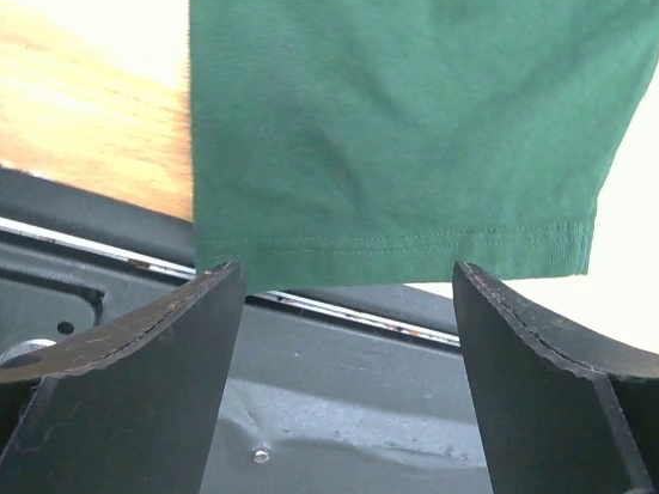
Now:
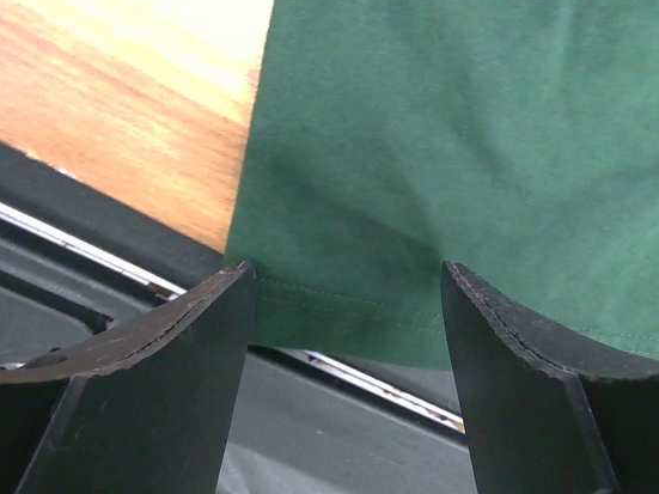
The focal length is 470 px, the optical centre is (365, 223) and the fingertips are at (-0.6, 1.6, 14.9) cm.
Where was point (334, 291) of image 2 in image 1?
[285, 236]
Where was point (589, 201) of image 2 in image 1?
[473, 126]
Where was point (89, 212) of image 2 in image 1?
[64, 207]
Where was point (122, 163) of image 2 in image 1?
[86, 159]
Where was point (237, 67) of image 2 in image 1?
[169, 64]
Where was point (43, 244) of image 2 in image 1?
[31, 241]
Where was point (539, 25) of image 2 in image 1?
out of view
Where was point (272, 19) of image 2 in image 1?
[190, 20]
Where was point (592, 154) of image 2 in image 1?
[469, 88]
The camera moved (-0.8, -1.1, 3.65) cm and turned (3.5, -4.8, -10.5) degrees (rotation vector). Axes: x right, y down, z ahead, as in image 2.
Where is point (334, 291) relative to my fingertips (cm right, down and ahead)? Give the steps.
In image 1: (285, 236)
Lens distortion: small
Corrected for the turn = (285, 236) rotated by (-3.5, 4.8, 10.5) degrees = (321, 253)
Disparity in y = 253 - 291 = -38 px
Pixels from centre = 253 - 223 = 30 px
Depth = (focal length × move down - pixels from centre × move ahead) / disparity = (470 × (-1.1) - 30 × 3.65) / (-38) = (-517 - 109.5) / (-38) = -626.5 / (-38) = 16.5 cm
Right of the camera = (x - centre x) × depth / focal length = (334 - 365) × 16.5 / 470 = -1.1 cm
Down from the camera = (y - centre y) × depth / focal length = (291 - 223) × 16.5 / 470 = 2.4 cm
From the fingertips = (right, down, depth) - fingertips = (-1.1, 2.4, 16.5) - (-0.6, 1.6, 14.9) = (-0.5, 0.8, 1.6) cm
Between the fingers? maybe
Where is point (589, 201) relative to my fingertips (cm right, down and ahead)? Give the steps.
In image 1: (473, 126)
Lens distortion: small
Corrected for the turn = (473, 126) rotated by (-3.5, 4.8, 10.5) degrees = (528, 179)
Disparity in x = 528 - 589 = -61 px
Pixels from centre = 528 - 365 = 163 px
Depth = (focal length × move right - pixels from centre × move ahead) / disparity = (470 × (-0.8) - 163 × 3.65) / (-61) = (-376 - 594.95) / (-61) = -970.95 / (-61) = 15.9 cm
Right of the camera = (x - centre x) × depth / focal length = (589 - 365) × 15.9 / 470 = 7.6 cm
Down from the camera = (y - centre y) × depth / focal length = (201 - 223) × 15.9 / 470 = -0.7 cm
From the fingertips = (right, down, depth) - fingertips = (7.6, -0.7, 15.9) - (-0.6, 1.6, 14.9) = (8.2, -2.3, 1.0) cm
Between the fingers? no
